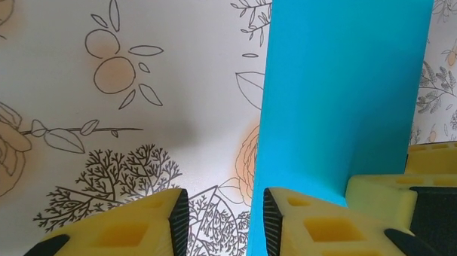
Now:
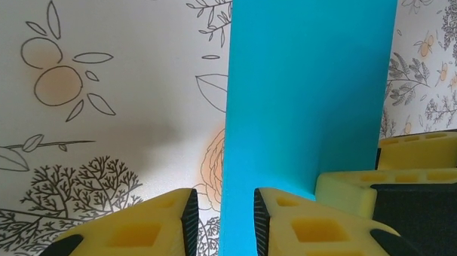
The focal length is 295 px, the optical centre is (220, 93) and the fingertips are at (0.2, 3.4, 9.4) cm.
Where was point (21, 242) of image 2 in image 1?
[74, 220]
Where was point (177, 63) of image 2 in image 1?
[220, 60]
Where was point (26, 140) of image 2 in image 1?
[83, 124]
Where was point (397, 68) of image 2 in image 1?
[424, 75]
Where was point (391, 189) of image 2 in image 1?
[432, 191]
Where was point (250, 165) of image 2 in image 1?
[281, 162]
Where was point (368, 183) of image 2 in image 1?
[405, 185]
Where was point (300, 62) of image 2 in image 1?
[333, 64]
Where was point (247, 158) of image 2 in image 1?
[279, 155]
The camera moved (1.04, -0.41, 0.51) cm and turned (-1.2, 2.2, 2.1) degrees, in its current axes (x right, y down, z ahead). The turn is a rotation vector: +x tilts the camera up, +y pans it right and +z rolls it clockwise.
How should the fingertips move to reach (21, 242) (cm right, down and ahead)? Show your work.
In image 1: (74, 220)
Lens distortion: small
Without the rotation = (74, 220) rotated by (1.2, -2.2, -2.1) degrees = (66, 221)
Shift in x = 66 - 21 = 45 px
Pixels from centre = 66 - 220 = -154 px
Depth = (focal length * move right - pixels from centre * move ahead) / shift = (295 * 1.04 - (-154) * 0.51) / 45 = (306.8 - (-78.54)) / 45 = 385.34 / 45 = 8.6 cm
Right of the camera = (x - centre x) * depth / focal length = (21 - 220) * 8.6 / 295 = -5.8 cm
Down from the camera = (y - centre y) * depth / focal length = (242 - 93) * 8.6 / 295 = 4.3 cm
From the fingertips = (right, down, depth) - fingertips = (-5.8, 4.3, 8.6) - (0.2, 3.4, 9.4) = (-6.0, 0.9, -0.8) cm
Between the fingers? no
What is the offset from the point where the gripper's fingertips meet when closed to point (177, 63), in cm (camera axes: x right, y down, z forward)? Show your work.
In image 1: (220, 60)
Lens distortion: small
Without the rotation = (220, 60) rotated by (1.2, -2.2, -2.1) degrees = (207, 54)
Shift in x = 207 - 177 = 30 px
Pixels from centre = 207 - 220 = -13 px
Depth = (focal length * move right - pixels from centre * move ahead) / shift = (295 * 1.04 - (-13) * 0.51) / 30 = (306.8 - (-6.63)) / 30 = 313.43 / 30 = 10.4 cm
Right of the camera = (x - centre x) * depth / focal length = (177 - 220) * 10.4 / 295 = -1.5 cm
Down from the camera = (y - centre y) * depth / focal length = (63 - 93) * 10.4 / 295 = -1.1 cm
From the fingertips = (right, down, depth) - fingertips = (-1.5, -1.1, 10.4) - (0.2, 3.4, 9.4) = (-1.7, -4.5, 1.0) cm
Between the fingers? no
